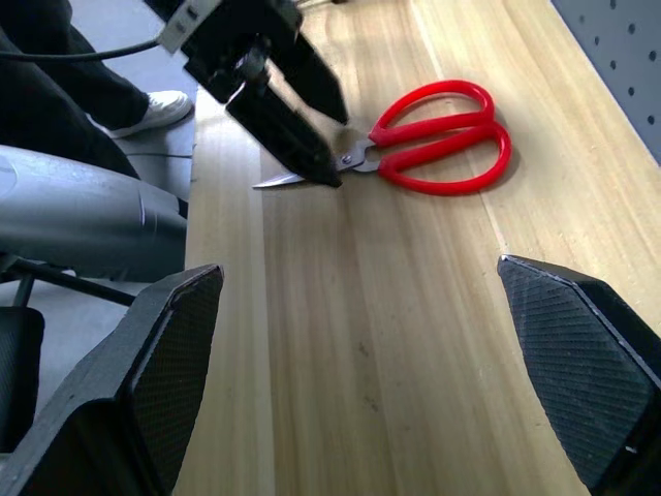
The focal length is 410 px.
Please identify which of the red-looped scissors at (478, 126) and the white shoe at (168, 107) is nearest the camera. Return JSON.
Answer:
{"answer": "red-looped scissors"}
Is the breadth of the red-looped scissors at (478, 126) smaller than 1.8 inches? Return JSON.
Answer:
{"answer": false}
In the actual world, the red-looped scissors at (478, 126) is how far from the white shoe at (168, 107)? In inches, please. A rough figure will do. Return JSON.
Answer:
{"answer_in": 50}
